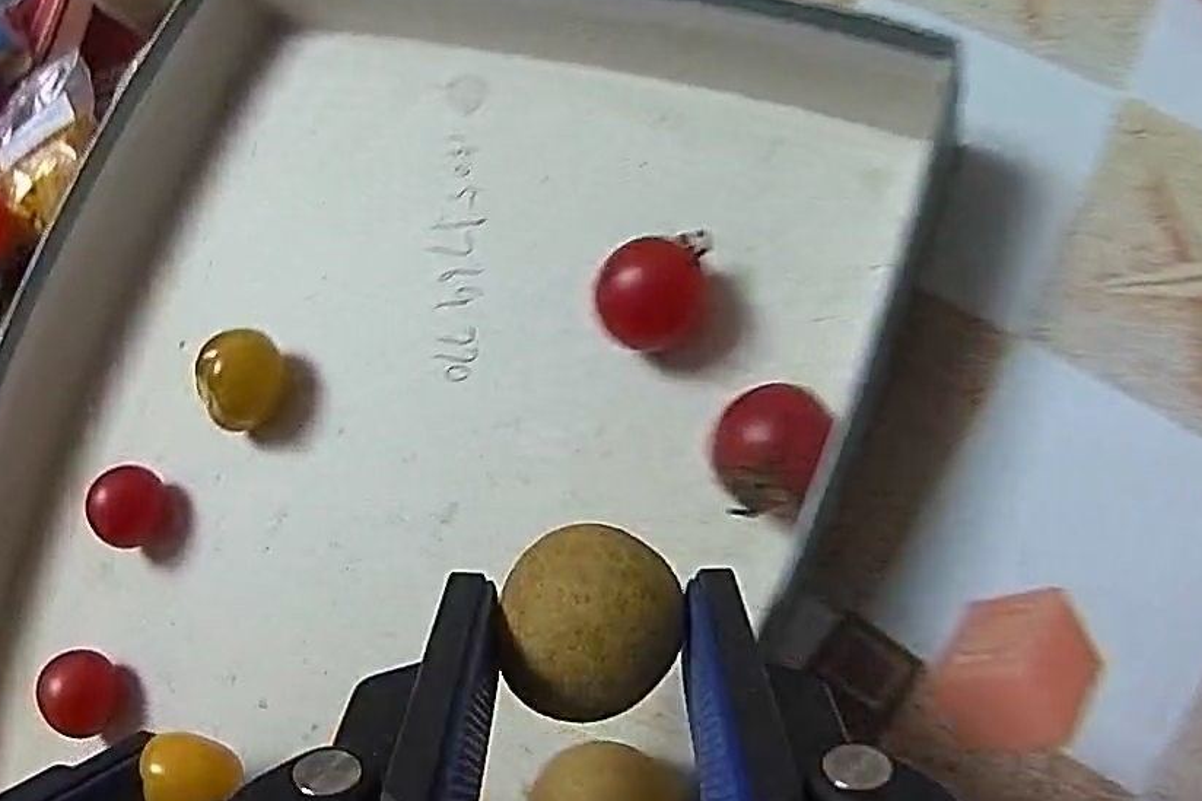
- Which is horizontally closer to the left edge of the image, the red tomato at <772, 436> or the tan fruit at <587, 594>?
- the tan fruit
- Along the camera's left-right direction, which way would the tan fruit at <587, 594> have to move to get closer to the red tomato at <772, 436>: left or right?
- right
